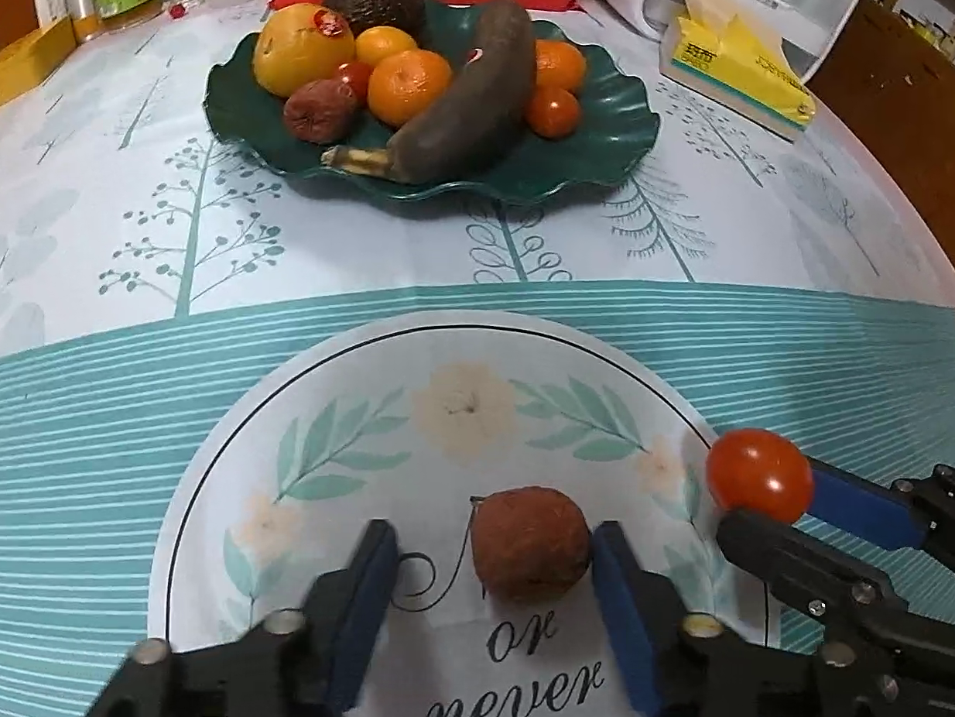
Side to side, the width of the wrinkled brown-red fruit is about 1.2 inches.
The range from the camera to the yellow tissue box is 10.8 inches.
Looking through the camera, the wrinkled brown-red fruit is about 4.3 inches away.
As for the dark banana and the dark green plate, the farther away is the dark green plate.
